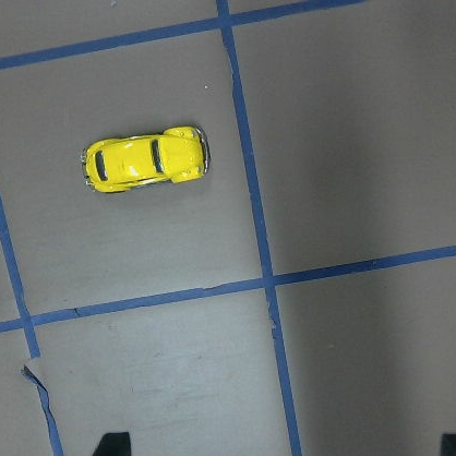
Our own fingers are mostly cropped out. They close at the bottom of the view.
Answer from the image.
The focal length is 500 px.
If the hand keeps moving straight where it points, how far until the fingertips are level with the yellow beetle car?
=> 29.6 centimetres
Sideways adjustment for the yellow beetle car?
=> left 12.3 centimetres
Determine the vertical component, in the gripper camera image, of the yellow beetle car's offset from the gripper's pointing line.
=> up 11.4 centimetres
